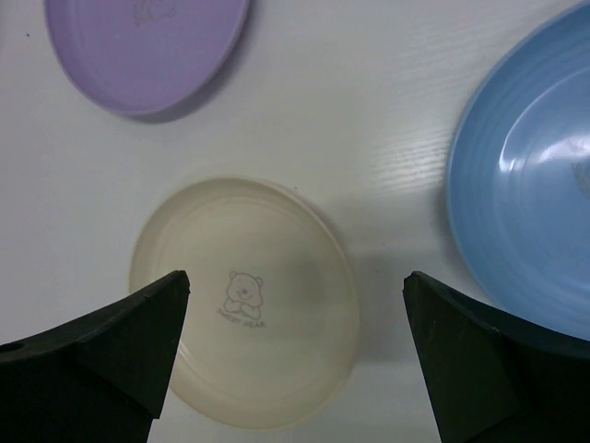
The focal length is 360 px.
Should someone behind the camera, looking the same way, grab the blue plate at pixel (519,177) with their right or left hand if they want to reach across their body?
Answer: Left.
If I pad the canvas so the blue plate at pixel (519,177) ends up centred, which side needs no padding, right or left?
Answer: Left.
